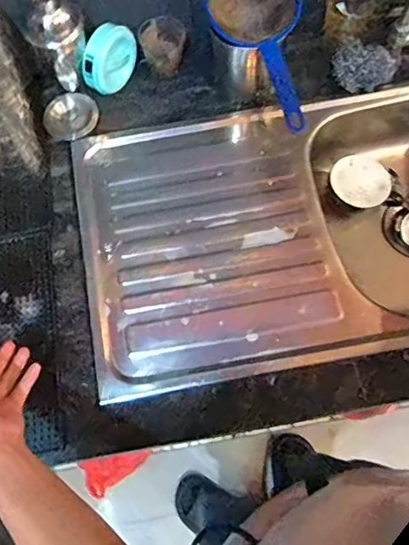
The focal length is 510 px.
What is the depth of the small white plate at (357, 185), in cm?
82.2
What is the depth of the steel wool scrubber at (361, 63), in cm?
80.5
